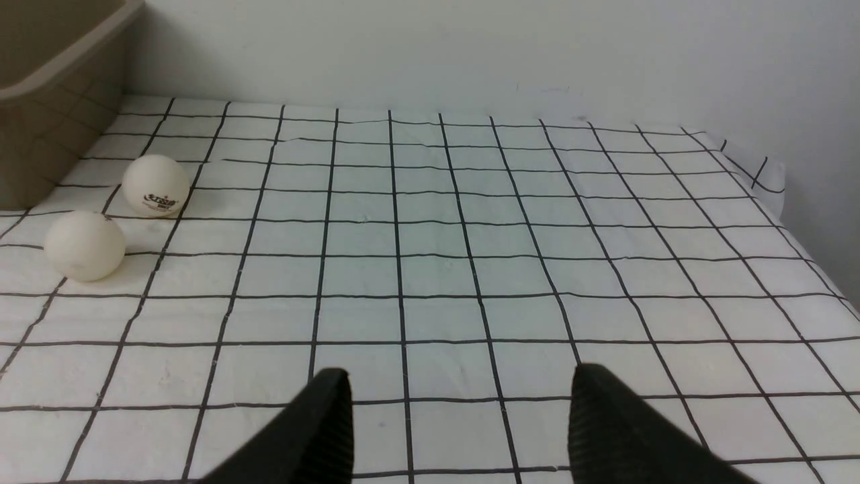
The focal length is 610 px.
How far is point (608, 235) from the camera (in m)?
0.443
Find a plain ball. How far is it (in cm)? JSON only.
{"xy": [84, 240], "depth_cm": 33.7}
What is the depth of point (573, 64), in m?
0.570
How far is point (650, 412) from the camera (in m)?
0.095
